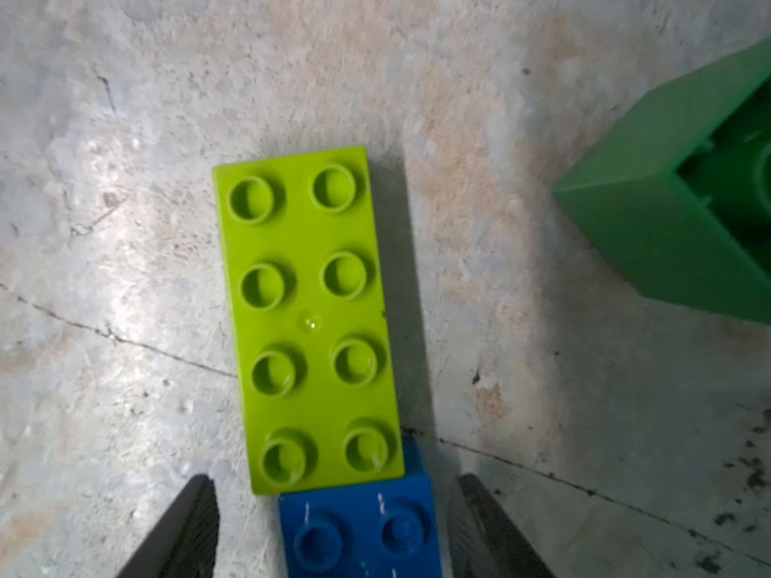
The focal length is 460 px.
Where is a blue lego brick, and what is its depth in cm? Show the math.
Location: (358, 532)
Opposite edges: (286, 556), (437, 536)
Size in pixels = sqrt((437 - 286)^2 + (556 - 536)^2) = 152 px
True size: about 3.1 cm
Depth = focal length * true size / size in pixels = 460 * 3.1 / 152 = 9.4 cm
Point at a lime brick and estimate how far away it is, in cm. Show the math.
Location: (294, 205)
Opposite edges: (234, 330), (384, 312)
Size in pixels = sqrt((384 - 234)^2 + (330 - 312)^2) = 151 px
True size: about 3.1 cm
Depth = focal length * true size / size in pixels = 460 * 3.1 / 151 = 9.4 cm
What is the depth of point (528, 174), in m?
0.11
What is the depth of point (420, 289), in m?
0.11
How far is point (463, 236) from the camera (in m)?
0.11
